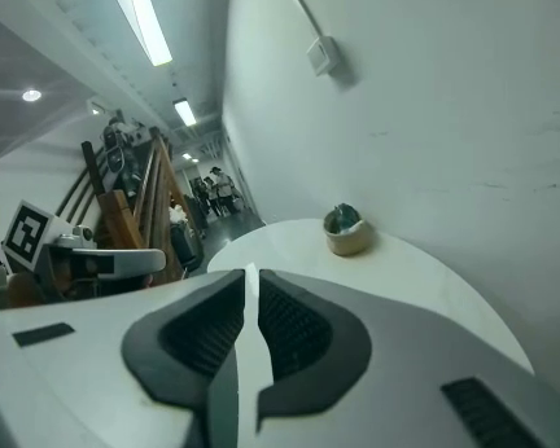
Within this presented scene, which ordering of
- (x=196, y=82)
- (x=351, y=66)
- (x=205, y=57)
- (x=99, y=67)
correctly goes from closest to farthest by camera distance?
1. (x=351, y=66)
2. (x=99, y=67)
3. (x=205, y=57)
4. (x=196, y=82)

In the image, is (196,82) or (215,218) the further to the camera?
(215,218)

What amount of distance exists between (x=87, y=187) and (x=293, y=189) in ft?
10.925

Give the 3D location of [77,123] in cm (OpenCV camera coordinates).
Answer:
(-325.6, -143.3, 186.7)

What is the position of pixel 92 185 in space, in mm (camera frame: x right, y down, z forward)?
(-3102, -474, 2366)

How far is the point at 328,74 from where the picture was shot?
50.0 centimetres

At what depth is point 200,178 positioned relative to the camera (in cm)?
386.2

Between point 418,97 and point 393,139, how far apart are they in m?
0.128

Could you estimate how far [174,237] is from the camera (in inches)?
99.36

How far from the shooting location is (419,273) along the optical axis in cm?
43.4

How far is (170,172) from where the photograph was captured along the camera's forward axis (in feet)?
9.564

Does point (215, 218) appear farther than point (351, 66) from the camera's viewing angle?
Yes

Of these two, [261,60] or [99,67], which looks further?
[99,67]

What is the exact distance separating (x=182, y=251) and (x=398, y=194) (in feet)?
9.056

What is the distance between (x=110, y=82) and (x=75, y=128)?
4.506 ft

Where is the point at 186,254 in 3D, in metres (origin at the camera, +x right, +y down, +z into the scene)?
(-1.326, 0.479, 2.653)

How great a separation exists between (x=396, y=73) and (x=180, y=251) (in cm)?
292.9

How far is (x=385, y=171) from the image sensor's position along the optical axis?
0.516 metres

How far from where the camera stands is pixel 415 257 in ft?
1.599

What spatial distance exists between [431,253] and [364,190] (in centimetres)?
28.1

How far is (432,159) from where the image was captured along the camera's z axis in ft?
1.208

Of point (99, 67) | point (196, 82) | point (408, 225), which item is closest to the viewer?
point (408, 225)

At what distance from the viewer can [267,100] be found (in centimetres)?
104.3
